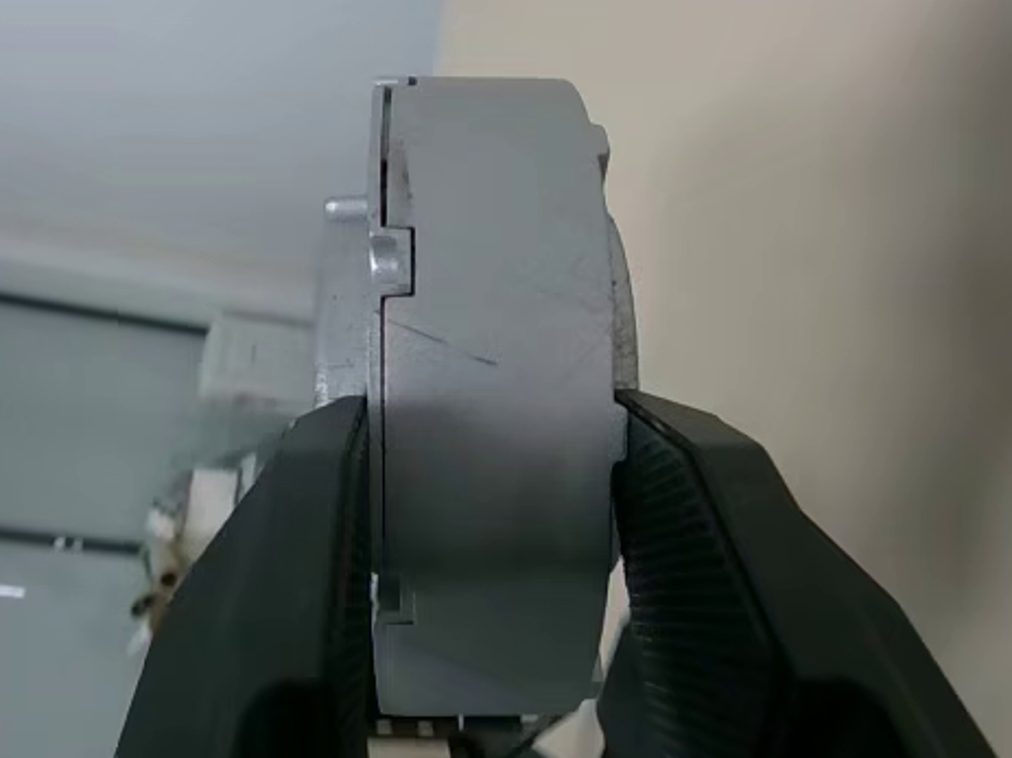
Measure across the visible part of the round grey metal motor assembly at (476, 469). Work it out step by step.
True size ≈ 7.6 cm
Endpoints: (476, 79), (476, 713)
Size in pixels = 713 - 79 = 634 px
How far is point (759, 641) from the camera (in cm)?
6.3
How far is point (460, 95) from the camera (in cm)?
10.8
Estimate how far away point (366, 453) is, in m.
0.09
